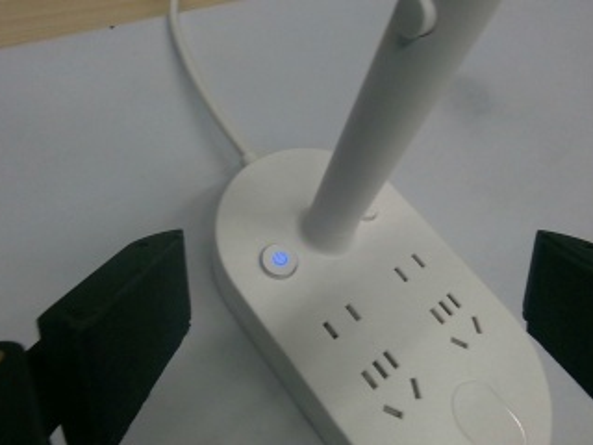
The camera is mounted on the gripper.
1. Tell me whether the lit blue button at (x=280, y=260) is closer to the camera than pixel (x=102, y=279). Return a boolean.
False
2. Does pixel (x=336, y=114) lie beyond 6.2 inches of the camera? Return a boolean.
True
3. does pixel (x=299, y=247) sit closer to the lens than pixel (x=162, y=84) does
Return a boolean.
True
4. If you stretched a string from the lit blue button at (x=280, y=260) straight to pixel (x=162, y=84), how long would it be? In inches, please.
Approx. 5.9 inches.
5. Which of pixel (x=403, y=249) or pixel (x=278, y=317) is the shorter distance from the camera?
Pixel (x=278, y=317).
